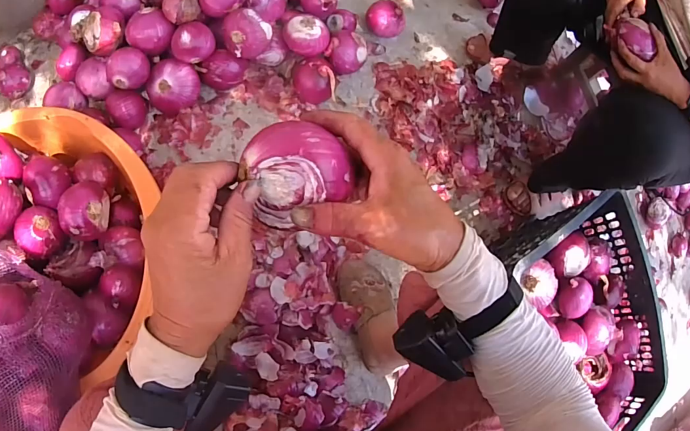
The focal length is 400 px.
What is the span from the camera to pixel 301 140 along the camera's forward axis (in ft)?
0.84

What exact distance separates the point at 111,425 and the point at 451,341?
9.80 inches

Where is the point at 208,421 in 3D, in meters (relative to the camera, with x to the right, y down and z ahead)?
(-0.094, 0.162, 0.267)

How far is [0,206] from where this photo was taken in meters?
0.43

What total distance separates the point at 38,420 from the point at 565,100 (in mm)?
1290

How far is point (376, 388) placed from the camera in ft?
2.44

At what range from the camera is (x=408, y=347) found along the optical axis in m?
0.29

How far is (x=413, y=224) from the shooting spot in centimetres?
25.4

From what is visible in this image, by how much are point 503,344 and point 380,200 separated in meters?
0.16

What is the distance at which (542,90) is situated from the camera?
0.97 metres

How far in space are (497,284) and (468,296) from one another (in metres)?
0.02

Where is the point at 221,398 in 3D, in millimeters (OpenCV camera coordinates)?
(-82, 136, 262)

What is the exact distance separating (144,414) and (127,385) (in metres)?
0.02

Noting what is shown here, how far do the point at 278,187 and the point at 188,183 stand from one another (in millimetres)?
64

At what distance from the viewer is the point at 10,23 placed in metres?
0.63

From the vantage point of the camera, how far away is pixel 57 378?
38.7 centimetres

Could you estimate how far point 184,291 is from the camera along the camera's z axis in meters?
0.22

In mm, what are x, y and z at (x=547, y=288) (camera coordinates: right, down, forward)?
(358, 130, 624)
